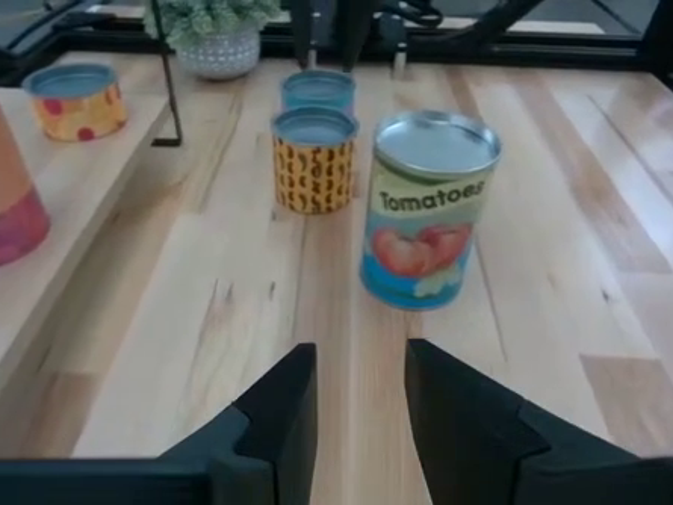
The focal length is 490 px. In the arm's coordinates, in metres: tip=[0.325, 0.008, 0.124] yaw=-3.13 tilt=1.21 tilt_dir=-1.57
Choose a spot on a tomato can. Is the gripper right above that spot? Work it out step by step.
Tomato can: pixel (427, 212)
Where the gripper would land: below the picture
Gap right in the picture ≈ 0.049 m
Gap up in the picture ≈ 0.143 m
Picture right, in the arm's axes = (cos(yaw), sin(yaw)) = (cos(-3.13), sin(-3.13)) = (-1.000, -0.012)
Picture up, in the arm's axes = (-sin(yaw), cos(yaw)) = (0.012, -1.000)
Move = gap right × picture right + gap up × picture up = 0.049 × (-1.000, -0.012) + 0.143 × (0.012, -1.000) = (-0.047, -0.144) m
New position = tip + move = (0.325, 0.008) + (-0.047, -0.144) = (0.278, -0.136) m
Distance to move = √((-0.047)² + (-0.144)²) = 0.151 m
Lined up (within 0.02 m)? 0.151 ≥ 0.02, so no
